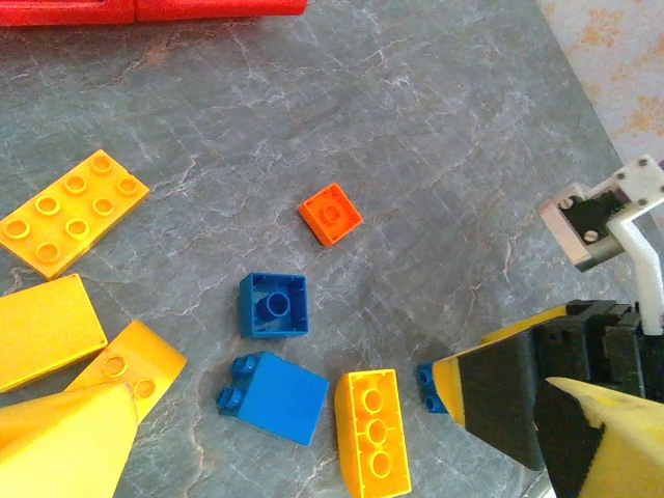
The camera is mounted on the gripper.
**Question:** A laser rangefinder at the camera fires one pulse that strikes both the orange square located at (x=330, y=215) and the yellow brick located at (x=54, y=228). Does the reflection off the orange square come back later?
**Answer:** yes

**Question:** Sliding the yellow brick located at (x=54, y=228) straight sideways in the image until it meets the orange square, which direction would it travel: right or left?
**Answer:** right

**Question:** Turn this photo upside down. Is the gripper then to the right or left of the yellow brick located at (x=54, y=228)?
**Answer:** left

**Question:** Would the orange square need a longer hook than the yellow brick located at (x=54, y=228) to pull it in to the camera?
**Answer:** yes

